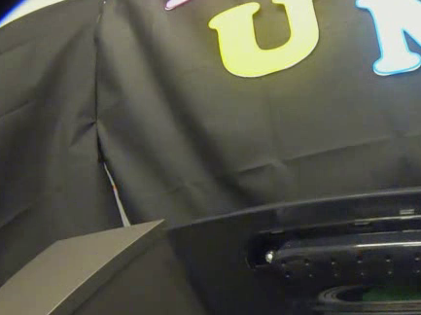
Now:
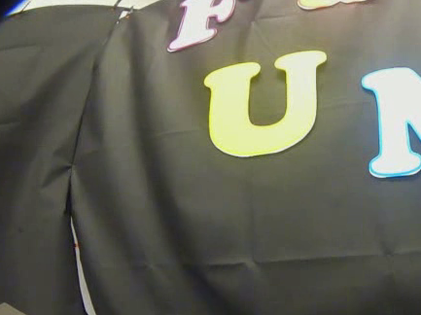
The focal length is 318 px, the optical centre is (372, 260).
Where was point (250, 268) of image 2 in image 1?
[278, 170]
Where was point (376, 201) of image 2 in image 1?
[383, 96]
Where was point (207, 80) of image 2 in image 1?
[211, 23]
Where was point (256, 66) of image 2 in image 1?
[255, 5]
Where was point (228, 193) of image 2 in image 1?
[249, 109]
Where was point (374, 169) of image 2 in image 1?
[378, 69]
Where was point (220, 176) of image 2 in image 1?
[238, 96]
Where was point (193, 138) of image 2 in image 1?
[208, 71]
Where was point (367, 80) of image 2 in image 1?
[360, 1]
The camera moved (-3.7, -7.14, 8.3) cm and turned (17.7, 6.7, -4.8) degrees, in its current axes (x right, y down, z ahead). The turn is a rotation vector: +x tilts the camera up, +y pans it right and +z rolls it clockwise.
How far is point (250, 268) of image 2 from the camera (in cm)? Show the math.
Same point in image 1: (278, 170)
Lens distortion: too large to triangulate
Depth by eye ≈ 70.2 cm
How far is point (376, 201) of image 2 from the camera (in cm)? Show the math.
Same point in image 1: (383, 96)
Lens distortion: too large to triangulate
Depth by eye ≈ 65.8 cm
